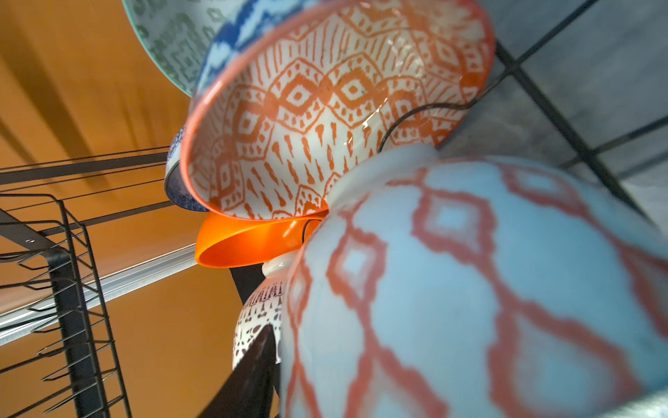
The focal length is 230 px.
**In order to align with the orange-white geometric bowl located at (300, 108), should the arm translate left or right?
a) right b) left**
b) left

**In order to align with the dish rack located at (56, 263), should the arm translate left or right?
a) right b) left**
b) left

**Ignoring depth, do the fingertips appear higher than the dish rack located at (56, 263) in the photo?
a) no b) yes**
a) no

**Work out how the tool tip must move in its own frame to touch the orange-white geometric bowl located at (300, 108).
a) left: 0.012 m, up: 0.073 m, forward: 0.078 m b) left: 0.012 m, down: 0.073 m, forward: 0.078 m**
a) left: 0.012 m, up: 0.073 m, forward: 0.078 m

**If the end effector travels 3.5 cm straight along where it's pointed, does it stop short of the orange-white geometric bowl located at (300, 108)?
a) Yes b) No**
a) Yes

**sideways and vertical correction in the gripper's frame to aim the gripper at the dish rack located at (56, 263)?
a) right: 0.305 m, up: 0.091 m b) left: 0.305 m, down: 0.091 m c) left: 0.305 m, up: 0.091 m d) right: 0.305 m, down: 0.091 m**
b) left: 0.305 m, down: 0.091 m

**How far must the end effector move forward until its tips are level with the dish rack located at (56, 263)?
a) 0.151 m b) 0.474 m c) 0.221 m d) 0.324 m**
a) 0.151 m

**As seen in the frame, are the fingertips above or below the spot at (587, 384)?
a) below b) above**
b) above

